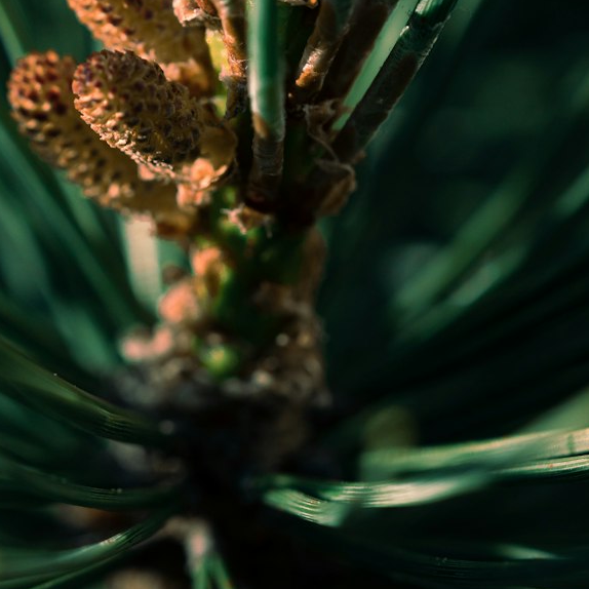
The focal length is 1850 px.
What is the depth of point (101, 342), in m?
0.145
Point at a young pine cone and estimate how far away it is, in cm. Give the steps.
Location: (80, 141)
Endpoints: (13, 70), (169, 222)
Apparent size = sqrt((169 - 13)^2 + (222 - 70)^2) = 218 px
Physical size: about 1.3 cm
Depth = focal length * physical size / apparent size = 1850 * 1.3 / 218 = 11.0 cm
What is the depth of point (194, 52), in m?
0.112
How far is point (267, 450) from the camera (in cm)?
12.5
